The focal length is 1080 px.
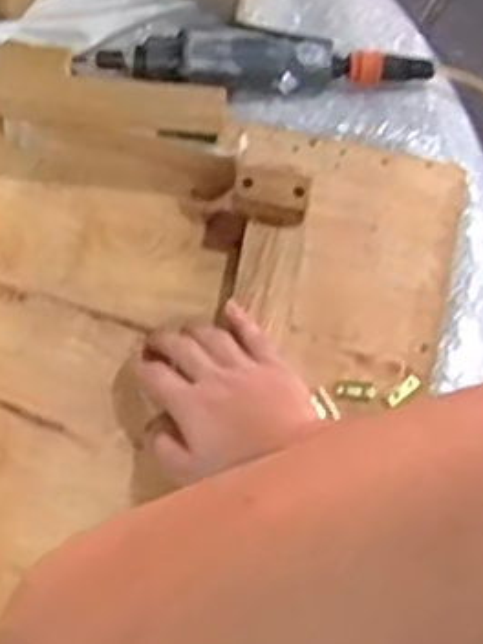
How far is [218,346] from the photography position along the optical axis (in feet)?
2.54

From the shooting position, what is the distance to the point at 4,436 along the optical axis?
806mm

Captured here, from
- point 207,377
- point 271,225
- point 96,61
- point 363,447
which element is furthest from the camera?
point 96,61

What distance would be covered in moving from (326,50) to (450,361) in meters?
0.29

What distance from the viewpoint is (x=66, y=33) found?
0.94m

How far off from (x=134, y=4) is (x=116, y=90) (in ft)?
0.56

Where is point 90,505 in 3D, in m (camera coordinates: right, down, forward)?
(-0.109, 0.132, 0.785)

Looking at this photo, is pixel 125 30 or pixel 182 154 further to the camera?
pixel 125 30

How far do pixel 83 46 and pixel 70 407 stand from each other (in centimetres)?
33.7

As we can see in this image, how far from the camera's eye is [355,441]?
0.26 metres

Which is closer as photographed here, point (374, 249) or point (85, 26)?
point (374, 249)

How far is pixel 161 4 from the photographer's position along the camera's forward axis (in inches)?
37.77

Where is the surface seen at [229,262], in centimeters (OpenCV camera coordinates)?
(-0.9, -4.7, 83.7)

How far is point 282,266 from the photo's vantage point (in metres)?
0.83

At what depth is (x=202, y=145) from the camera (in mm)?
847

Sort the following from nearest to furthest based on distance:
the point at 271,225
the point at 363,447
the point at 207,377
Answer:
the point at 363,447 → the point at 207,377 → the point at 271,225

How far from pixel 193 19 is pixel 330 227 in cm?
25.2

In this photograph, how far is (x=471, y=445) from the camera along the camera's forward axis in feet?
0.79

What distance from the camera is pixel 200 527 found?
25.6cm

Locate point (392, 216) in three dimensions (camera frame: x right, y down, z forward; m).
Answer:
(0.120, -0.084, 0.857)

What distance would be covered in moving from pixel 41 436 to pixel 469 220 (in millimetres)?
383

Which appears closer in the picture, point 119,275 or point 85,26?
point 119,275

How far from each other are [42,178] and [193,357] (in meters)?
0.23
